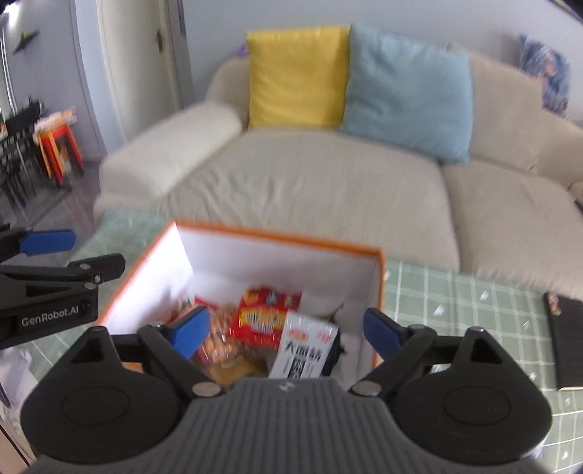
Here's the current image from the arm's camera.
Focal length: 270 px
Q: please estimate depth for the spot at pixel column 230, row 102
Report lengths in centimetres.
A: about 105.1 centimeters
Q: What depth would a depth sensor at the camera report for the spot at pixel column 196, row 298, in centimetres?
A: about 40.3 centimeters
Q: From the camera, how far is the spot at pixel column 496, row 168, in centimetres?
A: about 69.6 centimeters
Q: The spot at pixel column 141, row 34 — depth, in centimetres?
A: about 166.6 centimeters
